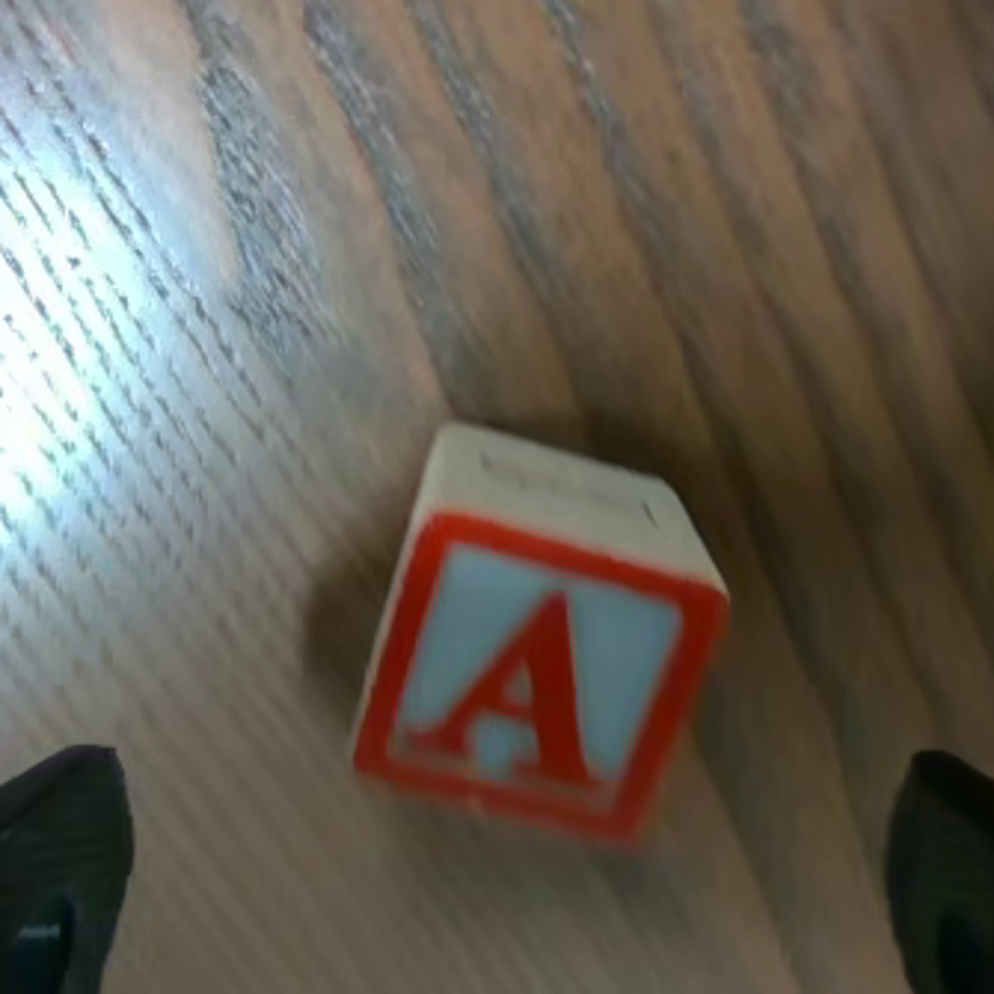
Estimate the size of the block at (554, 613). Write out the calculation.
Real size ≈ 4.0 cm
Edges: (496, 815), (597, 465)
Apparent size = √((597 - 496)² + (815 - 465)²) = 364 px
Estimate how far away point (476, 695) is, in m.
0.09
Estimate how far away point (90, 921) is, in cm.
9.1
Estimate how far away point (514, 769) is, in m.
0.09
